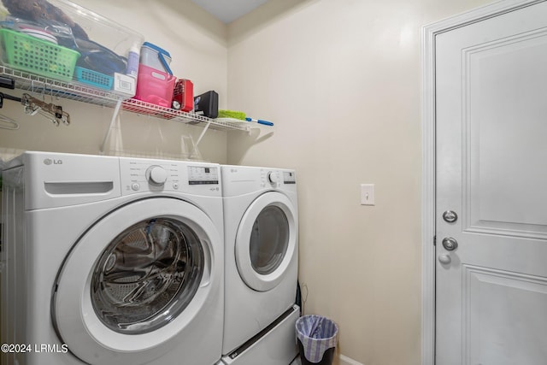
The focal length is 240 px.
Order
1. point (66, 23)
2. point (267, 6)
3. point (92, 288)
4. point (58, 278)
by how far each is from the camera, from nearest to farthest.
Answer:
point (58, 278) → point (92, 288) → point (66, 23) → point (267, 6)

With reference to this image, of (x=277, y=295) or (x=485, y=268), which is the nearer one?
(x=485, y=268)

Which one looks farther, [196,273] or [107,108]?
[107,108]

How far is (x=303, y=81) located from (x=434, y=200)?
3.62 feet

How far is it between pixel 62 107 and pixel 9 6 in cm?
47

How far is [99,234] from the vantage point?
72 cm

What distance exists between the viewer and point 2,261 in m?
0.86

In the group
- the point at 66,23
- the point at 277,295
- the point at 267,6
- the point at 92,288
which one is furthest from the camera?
the point at 267,6

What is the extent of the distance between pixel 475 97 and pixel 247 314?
59.9 inches

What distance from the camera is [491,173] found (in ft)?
3.52

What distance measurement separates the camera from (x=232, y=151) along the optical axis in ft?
6.91

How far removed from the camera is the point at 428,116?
121 cm

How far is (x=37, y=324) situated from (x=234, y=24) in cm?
231

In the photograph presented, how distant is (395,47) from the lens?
1313 millimetres

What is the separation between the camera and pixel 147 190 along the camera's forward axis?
84 centimetres

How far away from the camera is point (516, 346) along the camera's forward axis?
1035mm

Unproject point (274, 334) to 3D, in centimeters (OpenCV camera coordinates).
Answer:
(1, 88, 137)

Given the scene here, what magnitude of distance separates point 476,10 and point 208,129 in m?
1.75

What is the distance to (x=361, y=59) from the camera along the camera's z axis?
4.68 feet

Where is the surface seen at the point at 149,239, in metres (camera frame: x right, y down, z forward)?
(-0.51, 0.24, 0.99)

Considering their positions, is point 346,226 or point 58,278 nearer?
point 58,278

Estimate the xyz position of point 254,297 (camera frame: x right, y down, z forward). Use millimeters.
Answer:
(-101, 601, 1248)

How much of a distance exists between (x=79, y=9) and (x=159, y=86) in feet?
1.45
